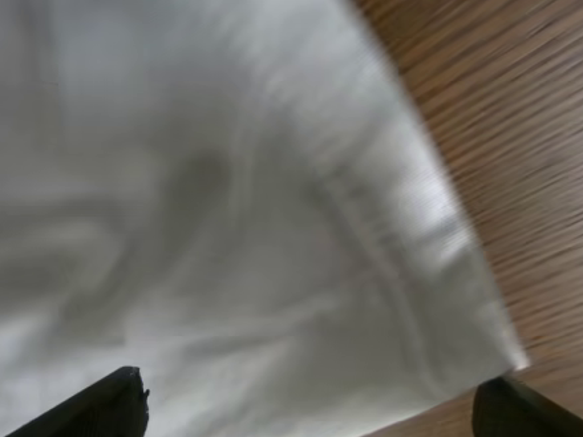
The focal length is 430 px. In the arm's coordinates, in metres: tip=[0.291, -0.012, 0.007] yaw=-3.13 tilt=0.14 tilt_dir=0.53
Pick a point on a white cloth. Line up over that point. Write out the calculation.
White cloth: at (175, 214)
Going straight down, the gripper lands at: (318, 334)
Gap right in the image: about -0.034 m
Gap up in the image: about 0.032 m
Image right, in the arm's axes = (cos(yaw), sin(yaw)) = (cos(-3.13), sin(-3.13)) = (-1.000, -0.012)
Image up, in the arm's axes = (-sin(yaw), cos(yaw)) = (0.012, -1.000)
Move = gap right * image right + gap up * image up = -0.034 * (-1.000, -0.012) + 0.032 * (0.012, -1.000) = (0.034, -0.032) m
New position = tip + move = (0.291, -0.012) + (0.034, -0.032) = (0.325, -0.044) m
Length of the move = sqrt(0.034^2 + (-0.032)^2) = 0.047 m
Lined up to begin with (within 0.02 m)? 0.047 >= 0.02, so no
